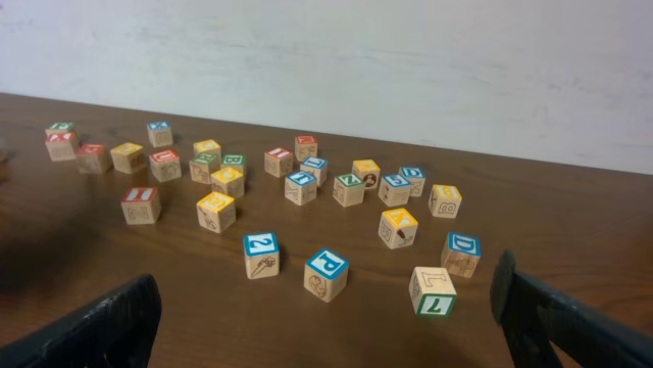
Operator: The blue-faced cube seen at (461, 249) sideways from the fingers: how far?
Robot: 13.5 cm right
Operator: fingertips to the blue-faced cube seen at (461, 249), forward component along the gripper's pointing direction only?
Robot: 19.8 cm
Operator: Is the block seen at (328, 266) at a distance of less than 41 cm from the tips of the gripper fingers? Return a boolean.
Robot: True
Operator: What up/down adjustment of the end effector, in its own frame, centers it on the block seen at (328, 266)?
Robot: 11.8 cm down
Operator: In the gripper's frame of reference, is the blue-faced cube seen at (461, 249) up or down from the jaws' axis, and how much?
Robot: 12.5 cm down
